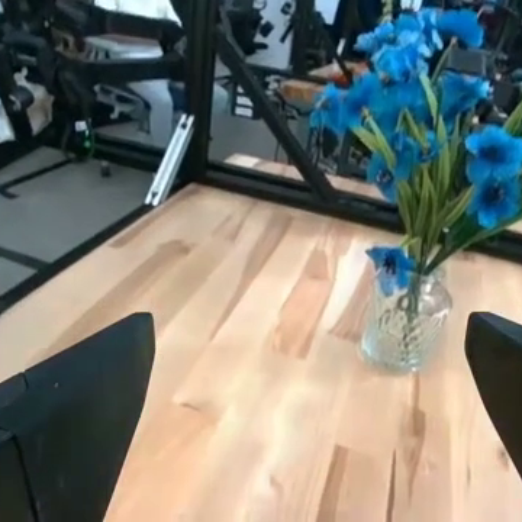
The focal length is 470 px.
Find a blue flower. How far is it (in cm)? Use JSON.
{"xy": [498, 150], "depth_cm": 27.3}
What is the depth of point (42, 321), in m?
0.432
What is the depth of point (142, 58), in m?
0.844
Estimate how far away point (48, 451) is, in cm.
6.5
